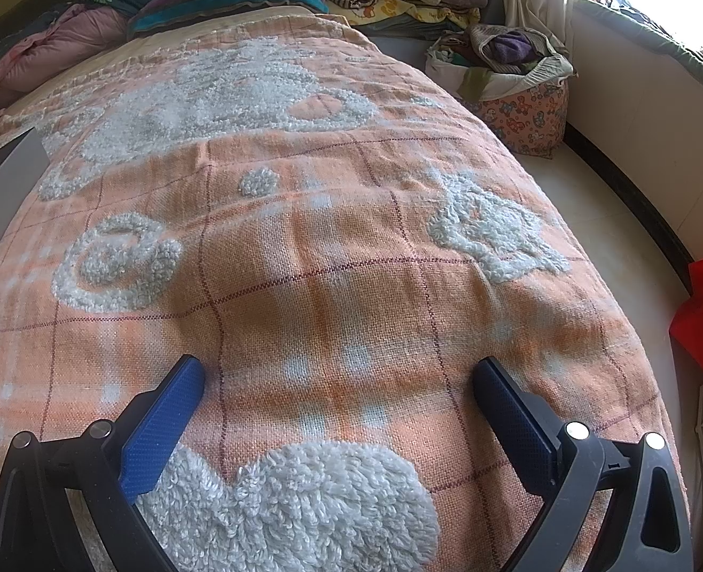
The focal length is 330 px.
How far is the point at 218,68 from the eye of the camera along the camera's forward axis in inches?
10.73

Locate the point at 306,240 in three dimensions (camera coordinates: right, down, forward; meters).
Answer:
(-0.015, -0.015, 0.109)

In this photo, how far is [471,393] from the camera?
8.6cm

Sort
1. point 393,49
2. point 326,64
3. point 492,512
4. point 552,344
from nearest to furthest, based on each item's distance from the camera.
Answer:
point 492,512 → point 552,344 → point 326,64 → point 393,49

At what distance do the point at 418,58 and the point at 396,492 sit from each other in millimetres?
1481

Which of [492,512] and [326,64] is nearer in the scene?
[492,512]

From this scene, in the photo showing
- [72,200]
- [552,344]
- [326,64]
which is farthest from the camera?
[326,64]

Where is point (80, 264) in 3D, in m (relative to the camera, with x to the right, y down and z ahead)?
(-0.121, -0.007, 0.109)

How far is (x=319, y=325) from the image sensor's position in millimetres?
94

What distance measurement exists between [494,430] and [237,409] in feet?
0.229

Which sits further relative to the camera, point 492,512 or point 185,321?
point 185,321

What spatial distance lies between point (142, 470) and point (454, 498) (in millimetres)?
76

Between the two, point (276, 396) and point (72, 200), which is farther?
point (72, 200)

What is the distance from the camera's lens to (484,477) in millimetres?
72

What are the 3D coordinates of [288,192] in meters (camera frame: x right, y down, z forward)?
(-0.026, -0.038, 0.129)

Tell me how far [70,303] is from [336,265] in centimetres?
11.0

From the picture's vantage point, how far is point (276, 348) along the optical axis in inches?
3.59

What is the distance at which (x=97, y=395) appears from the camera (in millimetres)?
78

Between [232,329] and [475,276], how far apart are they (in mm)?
79

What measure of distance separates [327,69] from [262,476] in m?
0.289

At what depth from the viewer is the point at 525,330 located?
0.095 metres

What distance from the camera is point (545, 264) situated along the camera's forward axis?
110 mm

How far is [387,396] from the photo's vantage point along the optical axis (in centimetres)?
8.4
